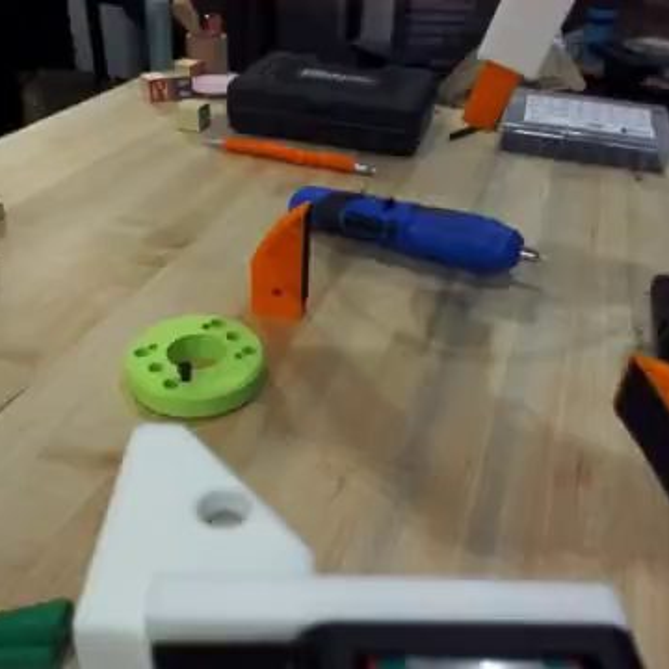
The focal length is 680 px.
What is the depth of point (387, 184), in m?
0.720
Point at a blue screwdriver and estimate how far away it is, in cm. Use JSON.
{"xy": [461, 240], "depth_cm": 55.1}
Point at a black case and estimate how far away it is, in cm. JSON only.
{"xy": [305, 101], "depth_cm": 77.6}
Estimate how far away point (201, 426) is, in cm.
41.0
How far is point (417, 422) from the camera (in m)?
0.420
